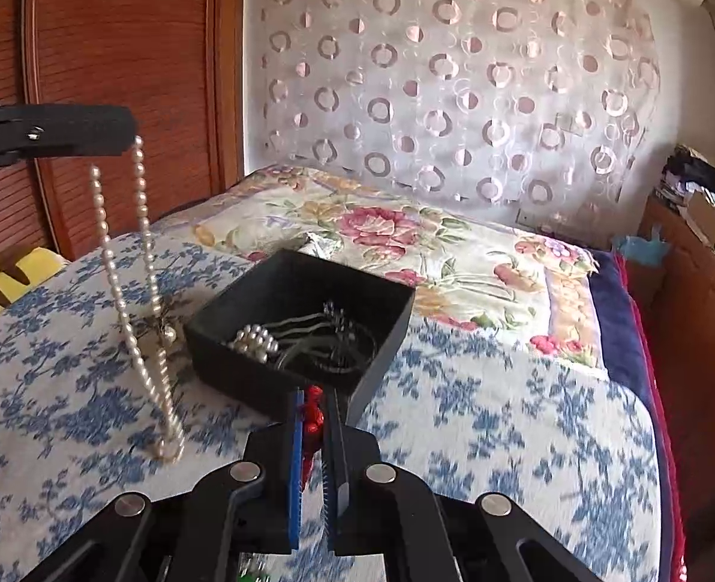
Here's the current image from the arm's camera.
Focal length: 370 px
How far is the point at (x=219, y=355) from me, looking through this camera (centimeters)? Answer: 22.7 centimeters from the camera.
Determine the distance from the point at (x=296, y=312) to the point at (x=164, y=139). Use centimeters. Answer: Estimated: 102.3 centimeters.
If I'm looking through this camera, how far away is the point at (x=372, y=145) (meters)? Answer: Approximately 2.006 meters.
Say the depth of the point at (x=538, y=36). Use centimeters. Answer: Depth: 137.5 centimeters.
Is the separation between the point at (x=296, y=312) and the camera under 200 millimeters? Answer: no
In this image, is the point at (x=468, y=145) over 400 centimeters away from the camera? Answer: no
